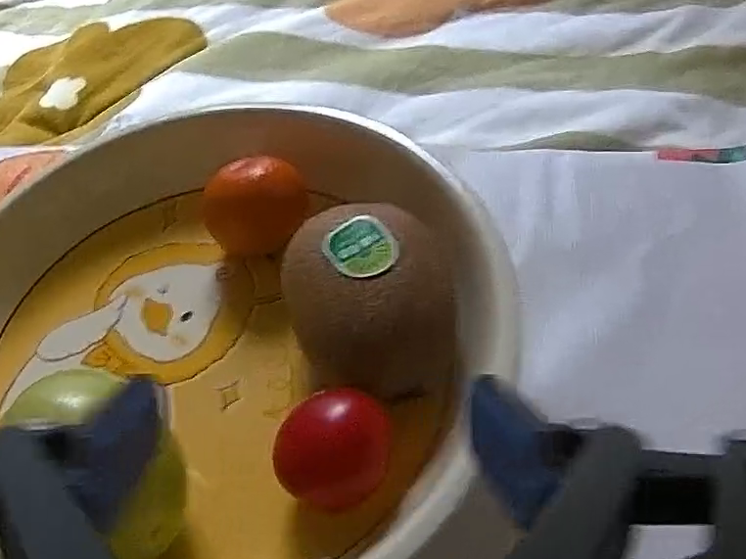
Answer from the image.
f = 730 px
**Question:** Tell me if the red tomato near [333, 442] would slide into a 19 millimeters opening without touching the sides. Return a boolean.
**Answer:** False

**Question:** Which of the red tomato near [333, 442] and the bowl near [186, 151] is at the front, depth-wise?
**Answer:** The red tomato

